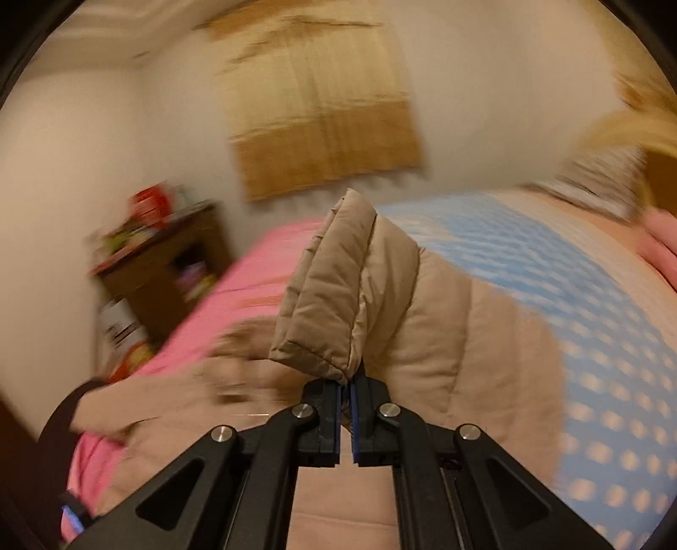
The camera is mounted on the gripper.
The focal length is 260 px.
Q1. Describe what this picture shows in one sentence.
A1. A black two-fingered gripper pinches a fold of a beige quilted garment or cloth over a bed with pink and blue dotted covers, in a bedroom with a curtain on the wall and a cluttered wooden desk in the corner.

Q2. the depth at the point at (224, 207) in metres?
A2. It's roughly 2.06 m from the lens.

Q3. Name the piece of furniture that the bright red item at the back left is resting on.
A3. The brown wooden desk

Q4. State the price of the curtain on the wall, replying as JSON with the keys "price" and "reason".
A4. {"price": null, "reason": "The price can't be told from the photo."}

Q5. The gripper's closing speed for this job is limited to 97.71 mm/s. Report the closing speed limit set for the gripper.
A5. 97.71 mm/s

